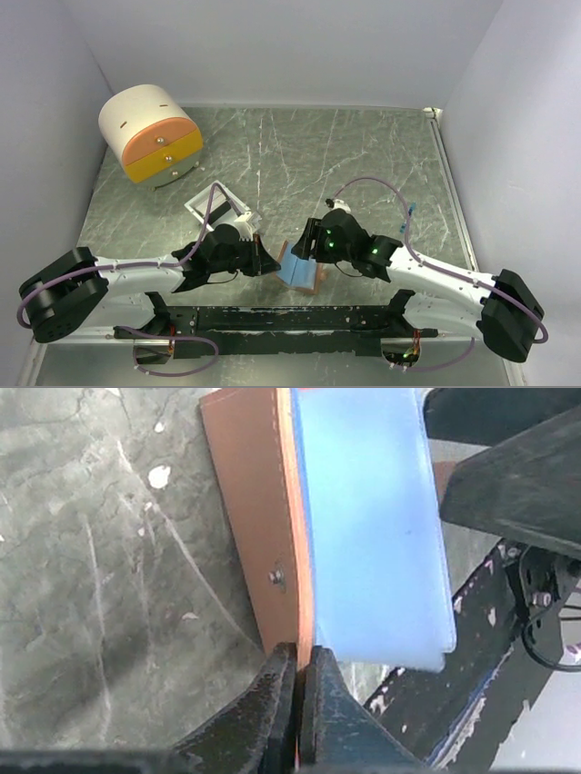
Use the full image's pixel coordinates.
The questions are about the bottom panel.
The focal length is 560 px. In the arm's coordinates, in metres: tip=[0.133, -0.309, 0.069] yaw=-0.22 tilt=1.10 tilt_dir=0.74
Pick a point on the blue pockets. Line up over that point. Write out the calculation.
Blue pockets: at (369, 519)
Where the gripper would land: (199, 642)
Gap right in the picture ≈ 0.000 m
Gap up in the picture ≈ 0.038 m
Picture right, in the arm's axes = (cos(yaw), sin(yaw)) = (cos(-0.22), sin(-0.22)) = (0.976, -0.218)
Picture up, in the arm's axes = (-sin(yaw), cos(yaw)) = (0.218, 0.976)
Move = gap right × picture right + gap up × picture up = 0.000 × (0.976, -0.218) + 0.038 × (0.218, 0.976) = (0.008, 0.037) m
New position = tip + move = (0.133, -0.309) + (0.008, 0.037) = (0.141, -0.272) m
Distance to move = √(0.008² + 0.037²) = 0.038 m
Lined up before moving (within 0.02 m)? 0.038 ≥ 0.02, so no
